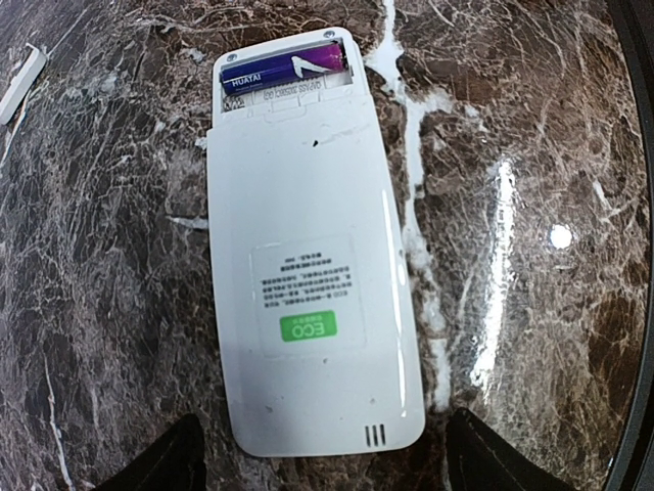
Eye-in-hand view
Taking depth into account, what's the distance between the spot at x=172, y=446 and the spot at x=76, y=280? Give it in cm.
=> 9.5 cm
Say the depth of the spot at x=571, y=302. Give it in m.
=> 0.094 m
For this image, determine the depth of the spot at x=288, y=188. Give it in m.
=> 0.097 m
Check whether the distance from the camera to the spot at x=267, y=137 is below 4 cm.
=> no
